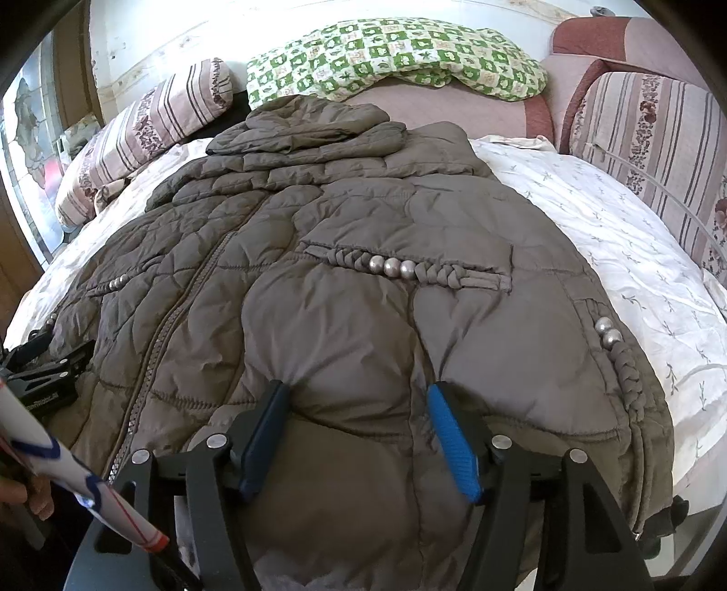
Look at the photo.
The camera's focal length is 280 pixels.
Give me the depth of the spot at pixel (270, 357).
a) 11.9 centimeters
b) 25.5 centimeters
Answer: a
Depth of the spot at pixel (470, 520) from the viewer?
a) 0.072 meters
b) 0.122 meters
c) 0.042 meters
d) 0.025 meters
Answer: a
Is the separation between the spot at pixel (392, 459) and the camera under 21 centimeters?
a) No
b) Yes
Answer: b
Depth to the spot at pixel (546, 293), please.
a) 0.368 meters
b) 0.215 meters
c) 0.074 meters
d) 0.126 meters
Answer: d
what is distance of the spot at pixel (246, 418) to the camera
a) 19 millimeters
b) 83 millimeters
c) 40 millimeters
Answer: b
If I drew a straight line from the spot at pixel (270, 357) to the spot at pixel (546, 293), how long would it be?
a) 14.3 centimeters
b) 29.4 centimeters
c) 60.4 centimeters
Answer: a
